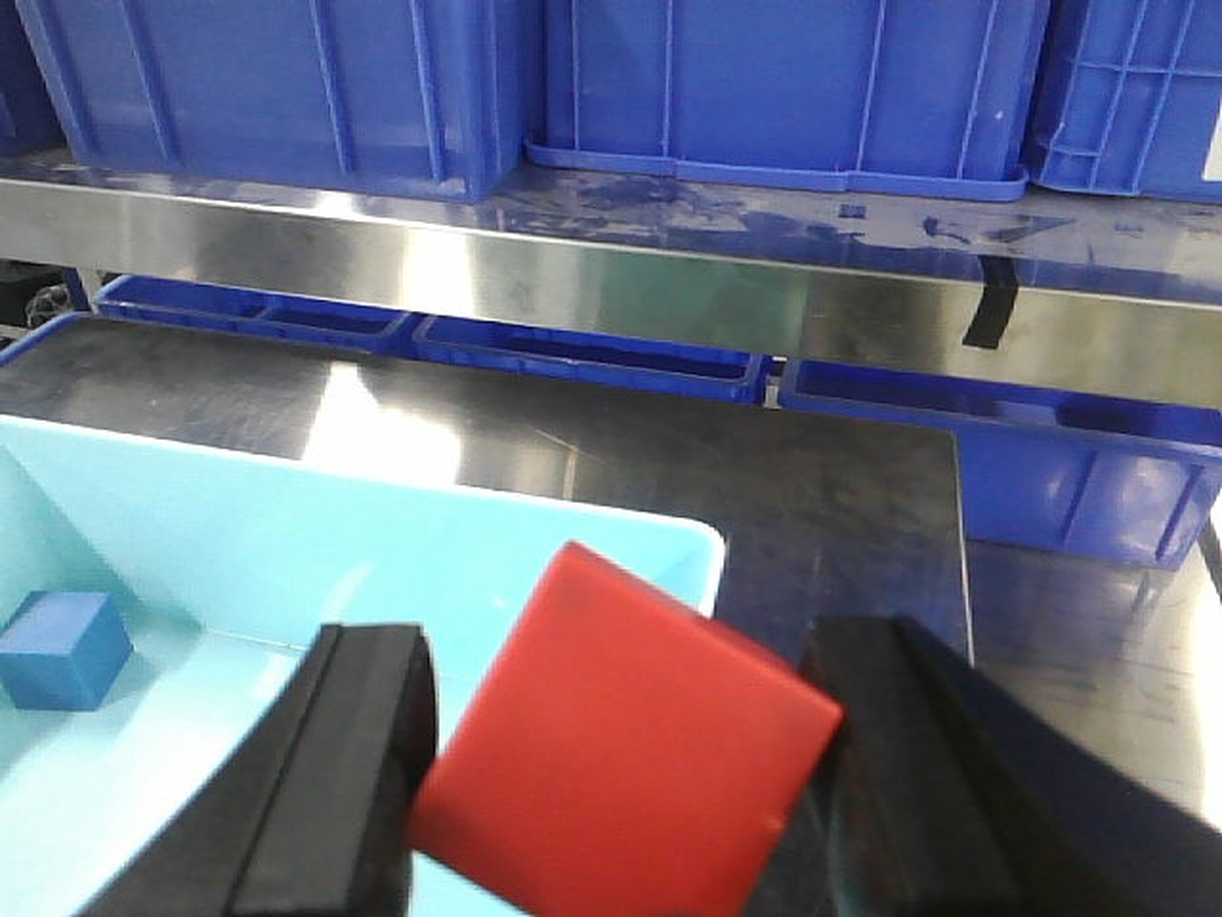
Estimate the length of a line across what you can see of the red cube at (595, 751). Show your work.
Physical size ≈ 3.6 cm
Edge pixels: (482, 688), (770, 850)
Size in pixels = √((770 − 482)² + (850 − 688)²) = 330 px
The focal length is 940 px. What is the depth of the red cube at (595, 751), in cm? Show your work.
Depth = focal length × physical size ÷ size in pixels = 940 × 3.6 ÷ 330 = 10.3 cm
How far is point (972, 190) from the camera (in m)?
0.627
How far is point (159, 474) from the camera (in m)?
0.383
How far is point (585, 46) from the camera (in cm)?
64.9
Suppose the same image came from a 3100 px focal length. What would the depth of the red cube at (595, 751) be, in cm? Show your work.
Depth = focal length × physical size ÷ size in pixels = 3100 × 3.6 ÷ 330 = 33.8 cm
